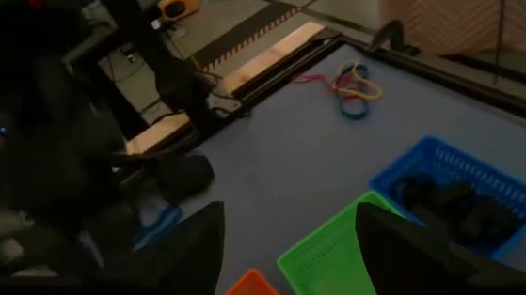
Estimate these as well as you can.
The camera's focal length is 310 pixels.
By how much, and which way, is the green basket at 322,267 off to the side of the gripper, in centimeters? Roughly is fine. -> Right 6 centimeters.
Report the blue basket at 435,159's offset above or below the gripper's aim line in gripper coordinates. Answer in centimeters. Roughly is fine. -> Down 9 centimeters.
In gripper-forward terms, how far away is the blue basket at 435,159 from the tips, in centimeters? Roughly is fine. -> Approximately 30 centimeters.
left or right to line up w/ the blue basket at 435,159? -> Right.
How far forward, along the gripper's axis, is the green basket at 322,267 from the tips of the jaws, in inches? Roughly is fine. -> Approximately 9 inches.
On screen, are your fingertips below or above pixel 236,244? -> Above.
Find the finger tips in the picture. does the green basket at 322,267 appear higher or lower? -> Lower.
